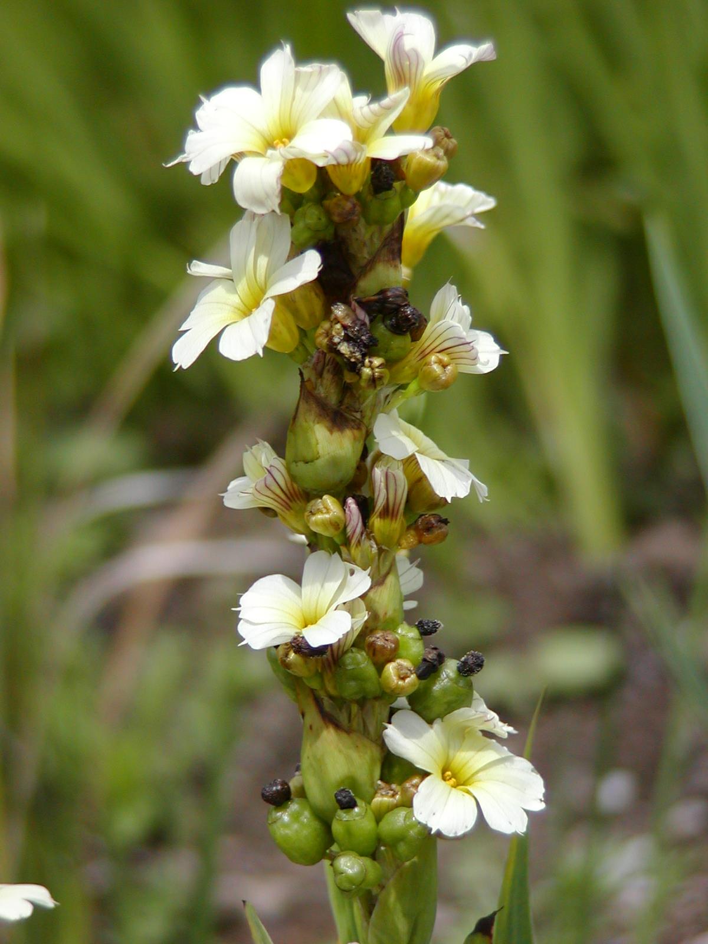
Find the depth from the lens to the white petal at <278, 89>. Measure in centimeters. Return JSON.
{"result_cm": 24.2}
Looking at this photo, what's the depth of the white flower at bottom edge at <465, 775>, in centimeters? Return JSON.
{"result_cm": 24.0}
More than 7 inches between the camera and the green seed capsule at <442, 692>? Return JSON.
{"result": true}
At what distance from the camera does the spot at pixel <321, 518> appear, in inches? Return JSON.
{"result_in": 9.3}
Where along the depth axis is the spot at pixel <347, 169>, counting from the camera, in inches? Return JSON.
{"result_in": 9.3}
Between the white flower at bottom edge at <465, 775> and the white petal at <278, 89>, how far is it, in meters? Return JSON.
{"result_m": 0.108}
